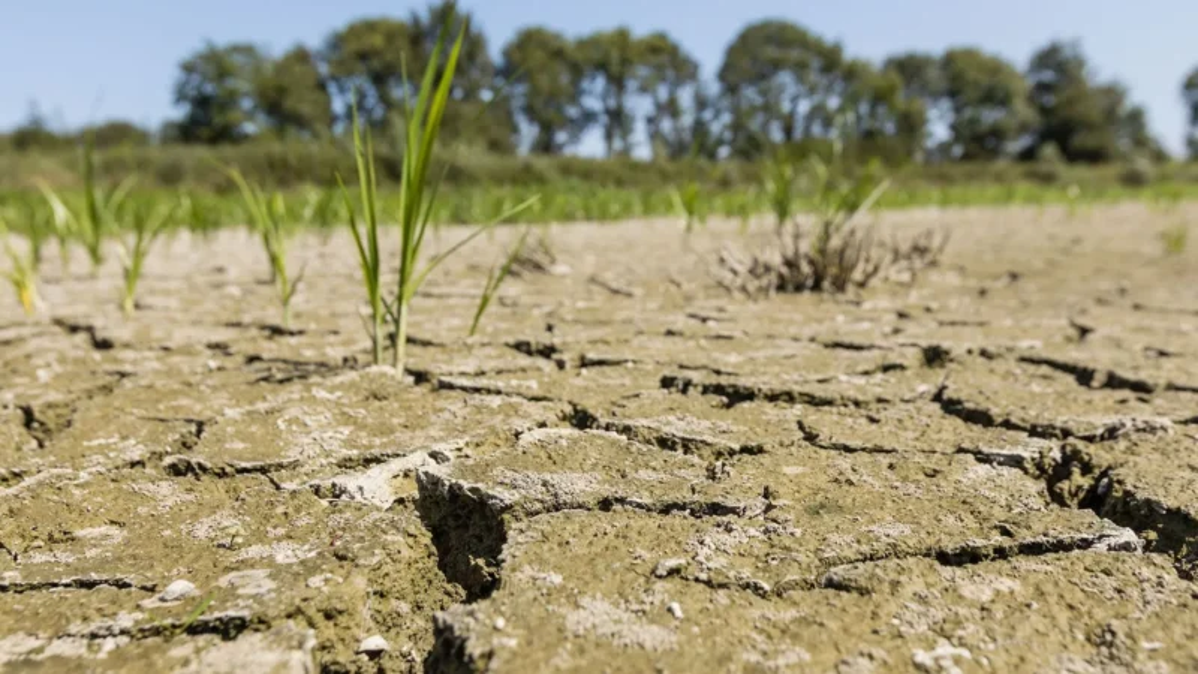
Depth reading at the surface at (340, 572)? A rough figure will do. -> 746 millimeters.
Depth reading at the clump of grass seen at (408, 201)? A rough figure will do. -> 970 millimeters.
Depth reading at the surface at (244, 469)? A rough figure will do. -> 867 millimeters.
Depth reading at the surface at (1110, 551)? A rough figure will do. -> 757 millimeters.
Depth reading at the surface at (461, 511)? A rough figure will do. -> 821 millimeters.
